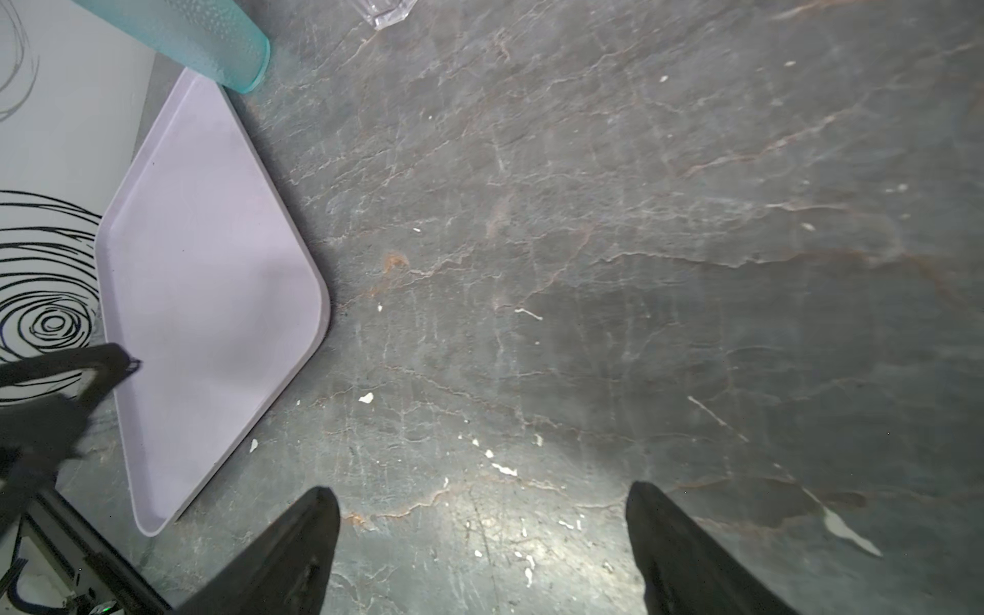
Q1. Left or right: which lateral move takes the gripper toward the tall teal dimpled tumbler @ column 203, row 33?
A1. left

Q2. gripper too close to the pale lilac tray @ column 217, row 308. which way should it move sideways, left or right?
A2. right

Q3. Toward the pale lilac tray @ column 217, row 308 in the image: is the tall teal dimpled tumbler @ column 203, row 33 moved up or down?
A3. down

